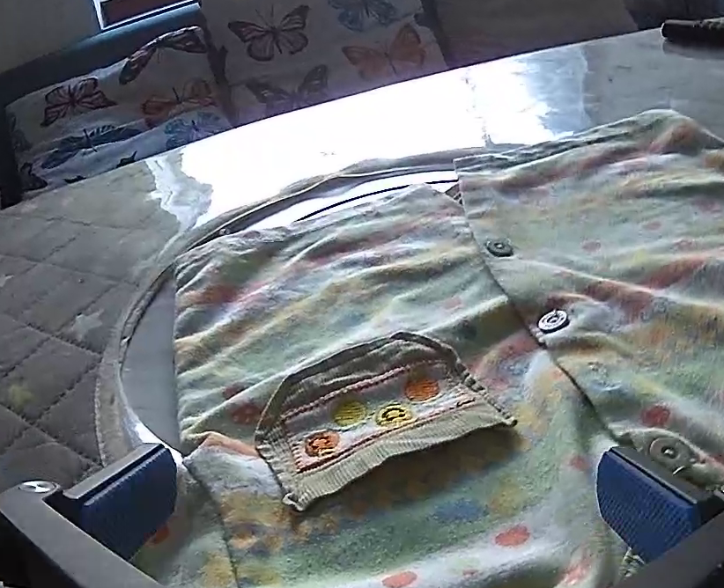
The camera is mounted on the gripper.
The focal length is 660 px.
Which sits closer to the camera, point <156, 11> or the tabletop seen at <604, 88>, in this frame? The tabletop seen at <604, 88>
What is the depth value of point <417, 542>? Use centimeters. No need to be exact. 19 cm
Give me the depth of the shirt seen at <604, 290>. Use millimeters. 270 mm
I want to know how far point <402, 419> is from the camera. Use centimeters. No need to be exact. 24 cm
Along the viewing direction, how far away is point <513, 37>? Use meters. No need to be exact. 1.79 m
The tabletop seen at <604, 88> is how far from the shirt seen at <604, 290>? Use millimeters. 313 mm
